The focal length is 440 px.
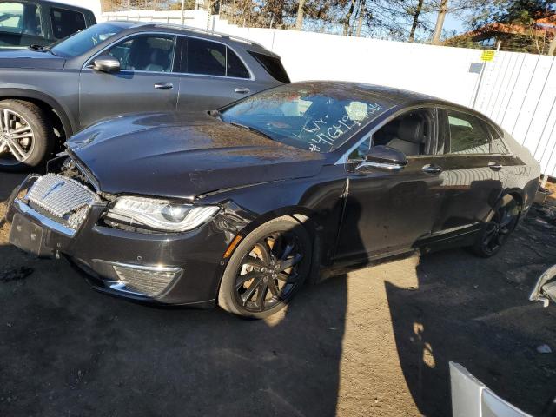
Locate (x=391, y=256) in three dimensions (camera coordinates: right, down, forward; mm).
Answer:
(949, 403, 3717)

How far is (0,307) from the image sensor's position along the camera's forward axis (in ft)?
8.87

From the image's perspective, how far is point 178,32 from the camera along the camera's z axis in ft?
17.6

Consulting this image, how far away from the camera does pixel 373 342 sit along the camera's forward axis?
309 centimetres

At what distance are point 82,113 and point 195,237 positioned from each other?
9.88 ft

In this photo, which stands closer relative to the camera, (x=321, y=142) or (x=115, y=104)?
(x=321, y=142)

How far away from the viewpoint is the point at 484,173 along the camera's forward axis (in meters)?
4.25

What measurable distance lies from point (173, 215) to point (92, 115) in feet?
9.53

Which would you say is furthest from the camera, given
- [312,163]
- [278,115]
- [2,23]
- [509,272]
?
[2,23]

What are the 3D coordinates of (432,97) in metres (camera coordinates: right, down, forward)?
(1.38, -0.99, 3.98)

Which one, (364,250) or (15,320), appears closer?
(15,320)

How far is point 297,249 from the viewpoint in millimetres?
3074

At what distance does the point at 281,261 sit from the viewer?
302 centimetres

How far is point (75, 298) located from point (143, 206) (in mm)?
926

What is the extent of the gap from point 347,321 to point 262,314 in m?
0.68

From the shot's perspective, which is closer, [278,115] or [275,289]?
[275,289]

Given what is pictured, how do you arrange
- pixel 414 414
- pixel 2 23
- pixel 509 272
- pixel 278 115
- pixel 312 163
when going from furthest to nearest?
pixel 2 23, pixel 509 272, pixel 278 115, pixel 312 163, pixel 414 414

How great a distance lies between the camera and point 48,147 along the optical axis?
4.63 metres

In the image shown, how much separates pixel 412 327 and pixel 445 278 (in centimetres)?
116

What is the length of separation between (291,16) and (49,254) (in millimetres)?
29349

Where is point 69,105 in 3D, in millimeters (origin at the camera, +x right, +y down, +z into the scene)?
(-2189, -1078, 4652)

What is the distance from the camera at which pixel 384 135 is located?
138 inches

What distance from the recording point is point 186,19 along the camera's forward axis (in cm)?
2170
